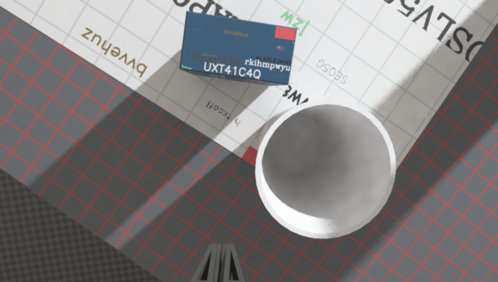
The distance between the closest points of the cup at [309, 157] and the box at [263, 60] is 13 mm.
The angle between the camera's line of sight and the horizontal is 82°.
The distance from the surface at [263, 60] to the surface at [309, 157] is 128 mm.
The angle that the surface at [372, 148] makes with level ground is 84°.
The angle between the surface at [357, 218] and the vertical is 6°.
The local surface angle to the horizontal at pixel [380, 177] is 84°.
